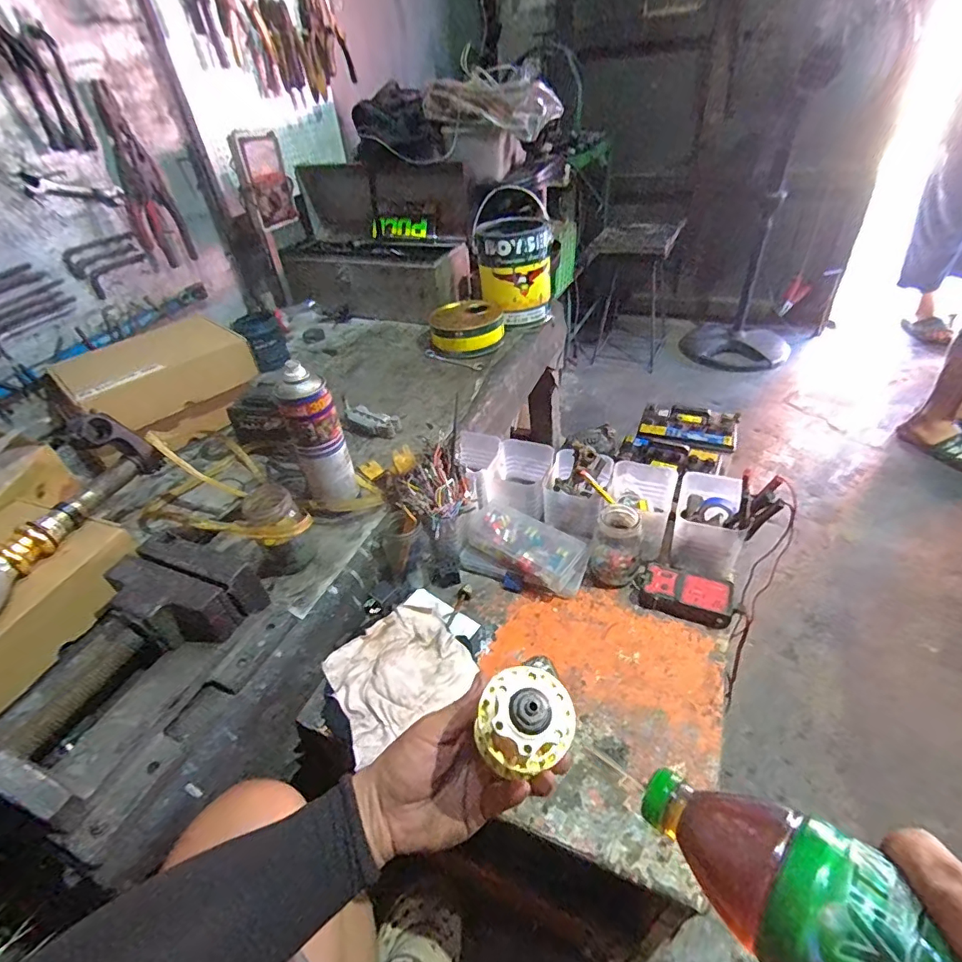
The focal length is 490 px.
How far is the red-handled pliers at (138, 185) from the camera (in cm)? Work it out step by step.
Edge pixels: (91, 80), (178, 266)
Real size across the line of sight: about 39.2 cm
Size in pixels = sqrt((178 - 91)^2 + (266 - 80)^2) = 205 px
Depth = focal length * real size / size in pixels = 490 * 39.2 / 205 = 93.7 cm
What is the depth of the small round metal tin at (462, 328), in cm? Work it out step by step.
Edge pixels: (429, 328), (505, 328)
Real size across the line of sight: about 17.1 cm
Size in pixels = 505 - 429 = 76 px
Depth = focal length * real size / size in pixels = 490 * 17.1 / 76 = 110.2 cm
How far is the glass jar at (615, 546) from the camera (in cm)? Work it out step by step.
Edge pixels: (620, 503), (611, 588)
Real size across the line of sight: about 11.3 cm
Size in pixels = sqrt((620 - 611)^2 + (588 - 503)^2) = 85 px
Depth = focal length * real size / size in pixels = 490 * 11.3 / 85 = 65.1 cm
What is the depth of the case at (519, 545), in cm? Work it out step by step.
Edge pixels: (466, 522), (584, 576)
Real size across the line of sight: about 18.1 cm
Size in pixels = sqrt((584 - 466)^2 + (576 - 522)^2) = 130 px
Depth = focal length * real size / size in pixels = 490 * 18.1 / 130 = 68.2 cm
